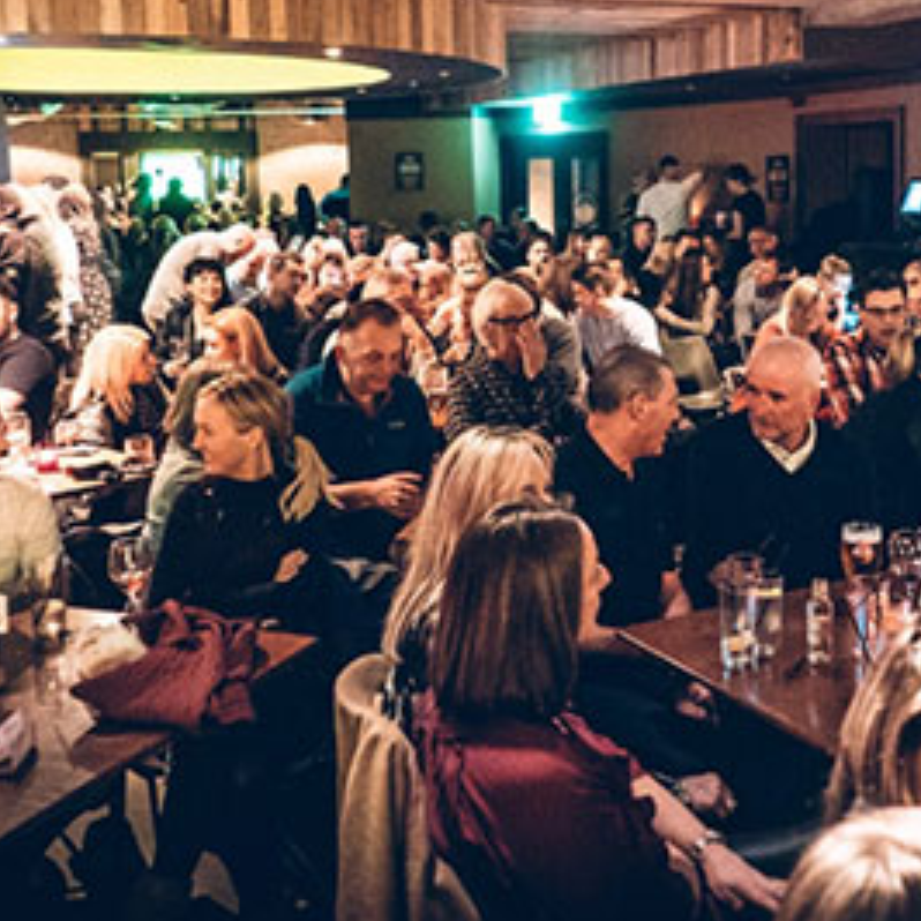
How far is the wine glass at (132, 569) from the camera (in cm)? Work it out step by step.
Edges: (115, 539), (141, 609)
Real size: about 19.3 cm
Size in pixels = sqrt((141 - 115)^2 + (609 - 539)^2) = 75 px
Focal length: about 1320 px
Depth = focal length * real size / size in pixels = 1320 * 19.3 / 75 = 339.7 cm
